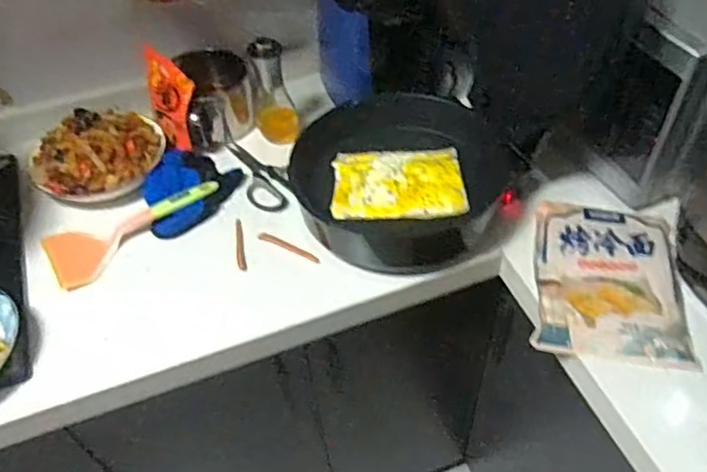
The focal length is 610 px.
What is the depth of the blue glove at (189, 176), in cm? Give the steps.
Edge pixels: (211, 159), (151, 232)
Real size ≈ 13.8 cm
Size in pixels = sqrt((211 - 151)^2 + (232 - 159)^2) = 94 px
Depth = focal length * real size / size in pixels = 610 * 13.8 / 94 = 89.6 cm
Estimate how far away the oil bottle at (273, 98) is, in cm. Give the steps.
Edge pixels: (260, 37), (282, 145)
Real size ≈ 17.2 cm
Size in pixels = sqrt((282 - 260)^2 + (145 - 37)^2) = 110 px
Depth = focal length * real size / size in pixels = 610 * 17.2 / 110 = 95.4 cm
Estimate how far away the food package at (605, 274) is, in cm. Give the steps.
Edge pixels: (530, 341), (692, 341)
Real size ≈ 21.6 cm
Size in pixels = 692 - 530 = 162 px
Depth = focal length * real size / size in pixels = 610 * 21.6 / 162 = 81.3 cm
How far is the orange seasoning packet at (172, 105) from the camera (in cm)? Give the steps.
Edge pixels: (147, 46), (189, 150)
Real size ≈ 17.1 cm
Size in pixels = sqrt((189 - 147)^2 + (150 - 46)^2) = 112 px
Depth = focal length * real size / size in pixels = 610 * 17.1 / 112 = 93.1 cm
